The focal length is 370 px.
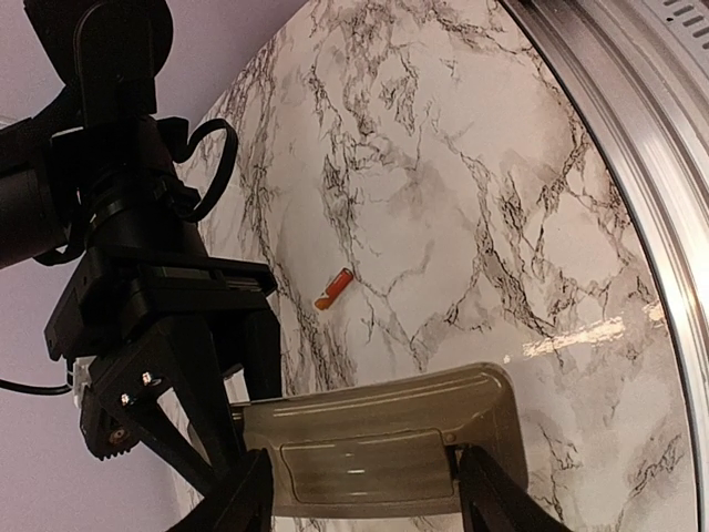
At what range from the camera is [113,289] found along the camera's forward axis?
107mm

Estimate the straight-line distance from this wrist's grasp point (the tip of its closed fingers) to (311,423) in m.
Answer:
0.027

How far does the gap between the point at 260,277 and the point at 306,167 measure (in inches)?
8.62

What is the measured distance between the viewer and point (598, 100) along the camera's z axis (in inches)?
7.31

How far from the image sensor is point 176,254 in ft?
0.444

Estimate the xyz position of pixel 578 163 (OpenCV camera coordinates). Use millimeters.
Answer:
(132, -67, 194)

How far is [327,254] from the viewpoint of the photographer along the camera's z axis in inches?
13.04

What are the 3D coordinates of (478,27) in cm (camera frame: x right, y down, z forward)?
(9.6, -20.2, 25.1)

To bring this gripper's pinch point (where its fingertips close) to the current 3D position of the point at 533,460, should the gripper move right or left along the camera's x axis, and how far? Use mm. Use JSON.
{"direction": "right", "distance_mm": 102}

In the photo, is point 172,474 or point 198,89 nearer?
point 172,474

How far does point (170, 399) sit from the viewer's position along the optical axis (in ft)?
1.810

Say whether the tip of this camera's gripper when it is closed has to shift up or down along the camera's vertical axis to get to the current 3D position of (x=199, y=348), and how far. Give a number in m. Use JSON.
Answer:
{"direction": "up", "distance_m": 0.028}

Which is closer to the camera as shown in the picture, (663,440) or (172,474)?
(663,440)

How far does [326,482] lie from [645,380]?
0.170 m

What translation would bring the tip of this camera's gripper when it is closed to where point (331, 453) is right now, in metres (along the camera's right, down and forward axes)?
(-0.011, 0.005, 0.018)

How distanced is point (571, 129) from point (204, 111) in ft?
2.182

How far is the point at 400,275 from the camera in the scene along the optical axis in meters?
0.275

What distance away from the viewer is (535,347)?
7.93 inches

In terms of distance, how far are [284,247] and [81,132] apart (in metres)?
0.246

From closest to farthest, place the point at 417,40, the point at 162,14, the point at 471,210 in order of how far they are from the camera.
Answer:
1. the point at 162,14
2. the point at 471,210
3. the point at 417,40

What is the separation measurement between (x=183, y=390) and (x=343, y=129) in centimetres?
29.3

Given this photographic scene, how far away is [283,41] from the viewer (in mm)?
461

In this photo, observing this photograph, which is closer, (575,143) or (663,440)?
(663,440)

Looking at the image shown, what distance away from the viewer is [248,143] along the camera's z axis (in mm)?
468

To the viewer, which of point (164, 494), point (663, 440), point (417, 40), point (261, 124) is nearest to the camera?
point (663, 440)

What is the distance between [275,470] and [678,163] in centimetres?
24.9

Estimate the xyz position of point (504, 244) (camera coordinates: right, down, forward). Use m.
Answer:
(0.090, -0.019, 0.223)
